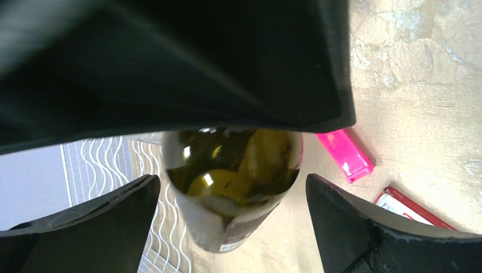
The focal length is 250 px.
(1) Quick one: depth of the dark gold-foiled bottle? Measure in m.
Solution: 0.100 m
